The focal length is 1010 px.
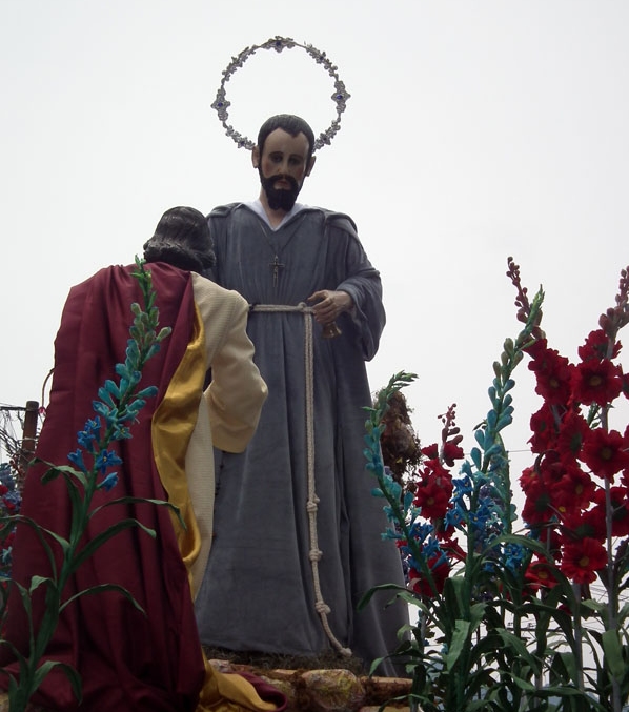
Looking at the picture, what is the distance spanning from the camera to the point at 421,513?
3.23 m

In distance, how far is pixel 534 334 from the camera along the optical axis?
127 inches

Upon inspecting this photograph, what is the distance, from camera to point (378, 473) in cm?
299

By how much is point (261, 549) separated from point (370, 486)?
667mm

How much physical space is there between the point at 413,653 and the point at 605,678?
0.53 metres

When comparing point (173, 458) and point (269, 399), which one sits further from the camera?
point (269, 399)

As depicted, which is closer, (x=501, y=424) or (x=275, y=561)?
(x=501, y=424)

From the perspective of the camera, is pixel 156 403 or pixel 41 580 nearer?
pixel 41 580

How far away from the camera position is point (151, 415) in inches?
139

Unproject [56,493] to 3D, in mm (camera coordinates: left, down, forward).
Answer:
(864, 461, 3367)

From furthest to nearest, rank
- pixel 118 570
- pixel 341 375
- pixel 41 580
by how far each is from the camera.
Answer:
pixel 341 375 > pixel 118 570 > pixel 41 580

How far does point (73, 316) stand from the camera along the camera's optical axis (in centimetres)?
371

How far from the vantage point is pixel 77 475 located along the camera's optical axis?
269cm

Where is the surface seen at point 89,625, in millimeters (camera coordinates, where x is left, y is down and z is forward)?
(717, 860, 3215)

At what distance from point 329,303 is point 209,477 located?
140 centimetres

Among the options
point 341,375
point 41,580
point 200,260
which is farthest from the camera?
point 341,375

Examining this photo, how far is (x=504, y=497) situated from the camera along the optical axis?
10.9 feet

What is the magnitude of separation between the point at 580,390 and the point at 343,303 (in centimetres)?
196

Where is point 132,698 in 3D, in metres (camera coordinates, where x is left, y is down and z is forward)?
(0.56, 1.05, 3.08)

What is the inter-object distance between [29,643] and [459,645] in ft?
4.08

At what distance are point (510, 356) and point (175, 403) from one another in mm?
1224

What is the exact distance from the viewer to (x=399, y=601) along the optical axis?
4691 millimetres

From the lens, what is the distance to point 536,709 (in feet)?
9.04
